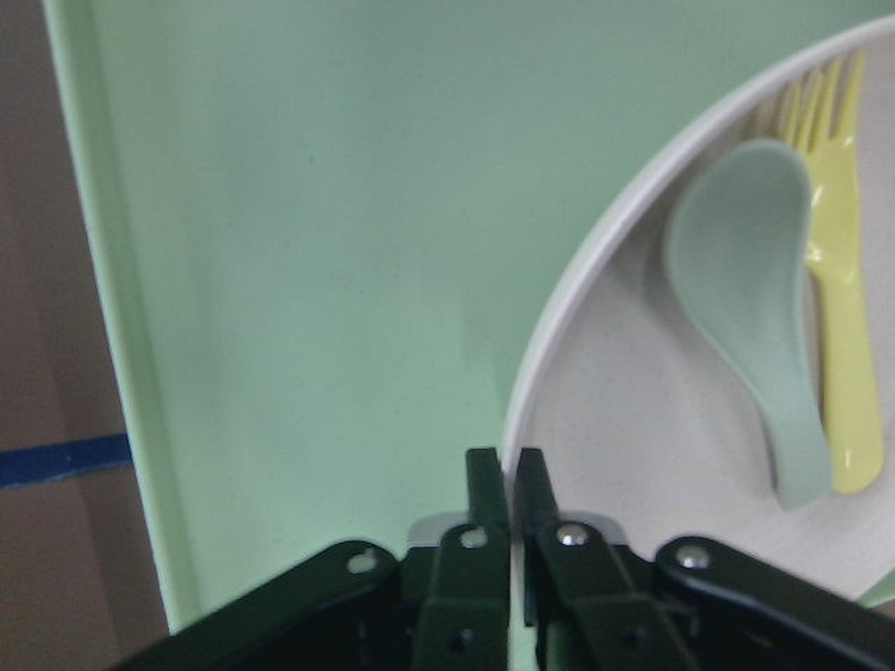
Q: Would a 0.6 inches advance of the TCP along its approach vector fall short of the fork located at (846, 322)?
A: Yes
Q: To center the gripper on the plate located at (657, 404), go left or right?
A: Right
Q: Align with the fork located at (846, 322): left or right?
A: Right
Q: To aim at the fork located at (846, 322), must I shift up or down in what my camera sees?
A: Up
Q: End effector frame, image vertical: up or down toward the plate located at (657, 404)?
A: Up
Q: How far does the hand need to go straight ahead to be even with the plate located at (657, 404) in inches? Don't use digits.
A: One inch
